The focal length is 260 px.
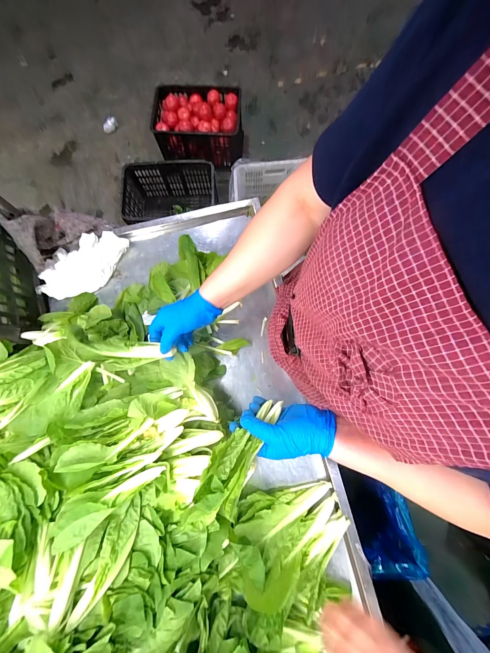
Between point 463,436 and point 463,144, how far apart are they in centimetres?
19.4

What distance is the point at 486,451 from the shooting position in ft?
0.595

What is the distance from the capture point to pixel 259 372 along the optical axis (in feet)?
1.929

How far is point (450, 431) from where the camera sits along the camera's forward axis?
19.5cm

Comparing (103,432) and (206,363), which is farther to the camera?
(206,363)

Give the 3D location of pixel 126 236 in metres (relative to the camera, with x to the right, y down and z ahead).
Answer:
(-0.300, -0.229, 0.654)

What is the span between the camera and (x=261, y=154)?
1.694 meters

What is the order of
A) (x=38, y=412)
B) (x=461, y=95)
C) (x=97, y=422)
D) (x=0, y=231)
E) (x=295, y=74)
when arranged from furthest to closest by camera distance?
(x=295, y=74)
(x=0, y=231)
(x=38, y=412)
(x=97, y=422)
(x=461, y=95)

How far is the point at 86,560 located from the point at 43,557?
69 millimetres

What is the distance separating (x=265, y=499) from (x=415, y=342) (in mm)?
464

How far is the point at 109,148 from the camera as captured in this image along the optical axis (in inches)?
62.88

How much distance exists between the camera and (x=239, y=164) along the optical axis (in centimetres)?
124.4

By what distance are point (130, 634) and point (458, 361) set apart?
1.849ft

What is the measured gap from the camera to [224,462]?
1.151 ft

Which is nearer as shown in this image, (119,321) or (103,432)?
(103,432)

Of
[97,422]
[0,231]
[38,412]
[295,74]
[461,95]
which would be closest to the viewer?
[461,95]

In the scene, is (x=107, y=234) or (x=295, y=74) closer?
(x=107, y=234)

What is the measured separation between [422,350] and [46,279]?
2.427 ft

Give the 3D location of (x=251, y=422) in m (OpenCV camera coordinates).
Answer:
(0.010, 0.138, 0.373)

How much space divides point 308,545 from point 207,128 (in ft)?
5.754

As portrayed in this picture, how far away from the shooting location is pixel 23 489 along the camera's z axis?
0.429 meters

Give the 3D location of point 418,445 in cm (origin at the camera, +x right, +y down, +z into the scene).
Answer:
(14.8, 10.1, 22.0)

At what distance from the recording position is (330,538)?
48.6 cm
